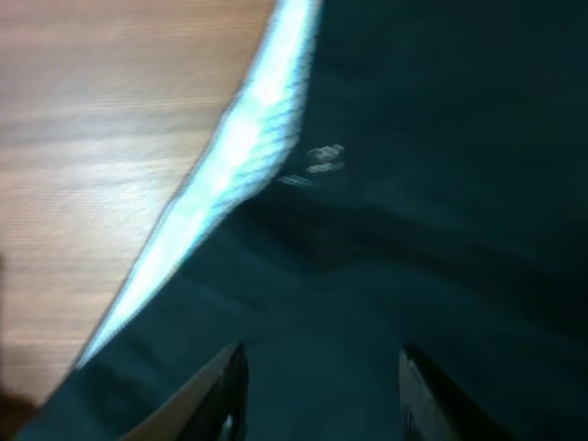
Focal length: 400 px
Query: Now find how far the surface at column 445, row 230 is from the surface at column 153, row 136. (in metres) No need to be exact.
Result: 0.18 m.
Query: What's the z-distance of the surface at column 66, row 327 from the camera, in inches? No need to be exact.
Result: 10 in.
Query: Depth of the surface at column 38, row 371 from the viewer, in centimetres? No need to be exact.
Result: 24 cm.
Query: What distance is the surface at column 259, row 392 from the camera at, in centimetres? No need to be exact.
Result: 23 cm.
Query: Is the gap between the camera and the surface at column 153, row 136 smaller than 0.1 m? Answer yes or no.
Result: No.
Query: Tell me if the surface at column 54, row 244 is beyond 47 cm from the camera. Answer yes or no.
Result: No.
